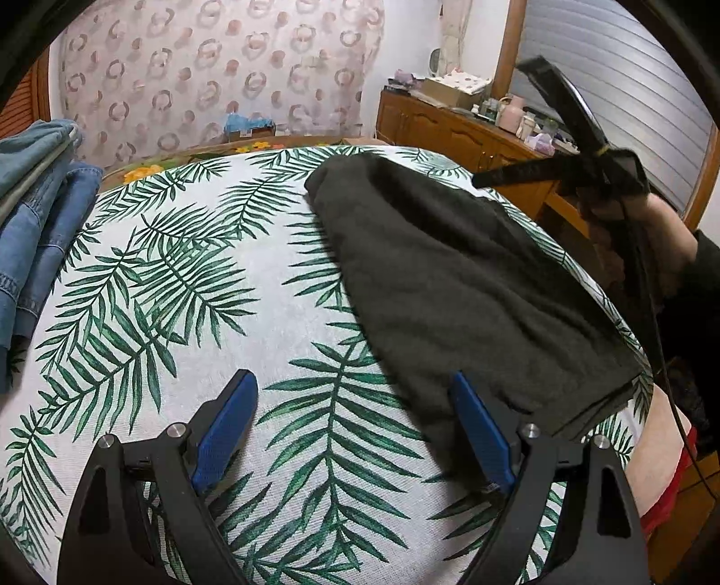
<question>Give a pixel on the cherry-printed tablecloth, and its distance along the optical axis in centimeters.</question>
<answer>cherry-printed tablecloth not found</answer>
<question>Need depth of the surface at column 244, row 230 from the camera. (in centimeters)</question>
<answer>18.5cm</answer>
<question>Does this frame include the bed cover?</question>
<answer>yes</answer>
